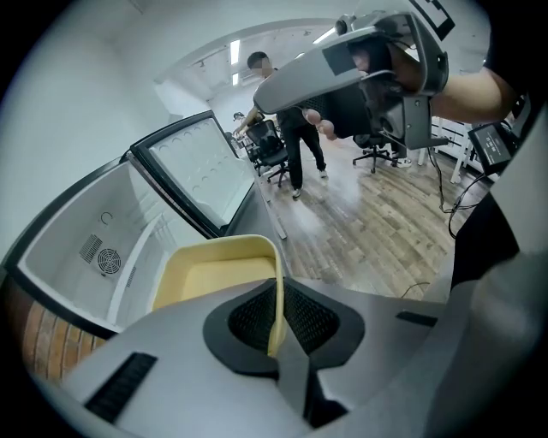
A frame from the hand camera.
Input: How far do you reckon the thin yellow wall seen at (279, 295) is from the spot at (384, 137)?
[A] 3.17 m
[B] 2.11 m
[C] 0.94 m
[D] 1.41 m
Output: [B]
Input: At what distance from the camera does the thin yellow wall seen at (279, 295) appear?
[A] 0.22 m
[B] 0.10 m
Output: [B]
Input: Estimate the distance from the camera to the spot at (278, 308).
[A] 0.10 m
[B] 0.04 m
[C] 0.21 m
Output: [A]
